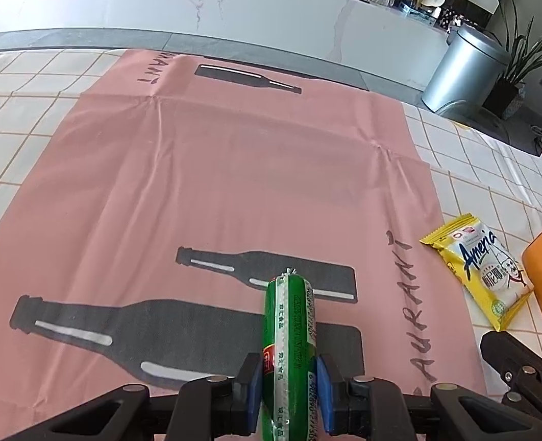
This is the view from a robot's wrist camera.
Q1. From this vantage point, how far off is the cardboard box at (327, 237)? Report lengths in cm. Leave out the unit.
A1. Not found.

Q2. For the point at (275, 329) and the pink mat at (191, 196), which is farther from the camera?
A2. pink mat at (191, 196)

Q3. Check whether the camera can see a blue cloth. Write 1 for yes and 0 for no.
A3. 0

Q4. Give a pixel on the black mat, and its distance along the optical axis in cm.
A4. Not in the image.

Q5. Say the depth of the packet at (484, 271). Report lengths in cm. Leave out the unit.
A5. 22.7

